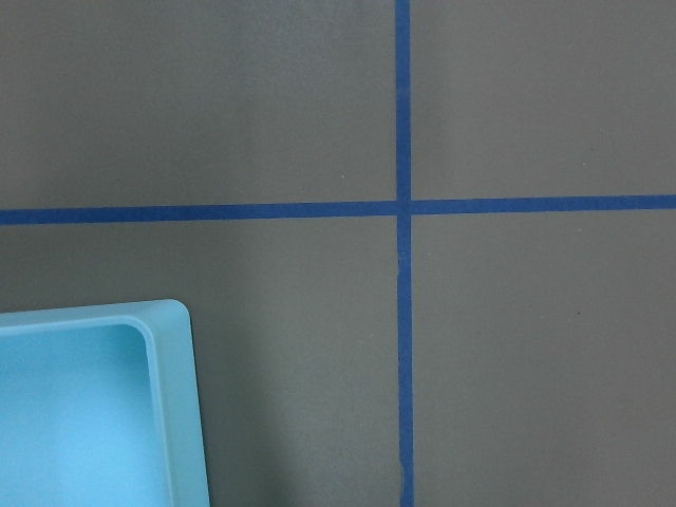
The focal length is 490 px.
(1) Tell me the distance from the camera to the spot at pixel (71,52). [inches] Answer in a sentence.
Solution: It's about 12.5 inches away.
(2) Between the spot at pixel (71,52) and the spot at pixel (209,439), how far is it (inches)? Tell me briefly.
Solution: Somewhere around 10.9 inches.
(3) How far away does the spot at pixel (195,68) sit from the point where this was shot (inches)? Tell me briefly.
Solution: Somewhere near 12.7 inches.
(4) Depth estimate for the spot at pixel (209,439), please. [inches] Answer in a sentence.
Solution: Its depth is about 13.5 inches.
(5) From the camera, how far is the spot at pixel (130,352) (inches)? Tell me briefly.
Solution: 13.0 inches.
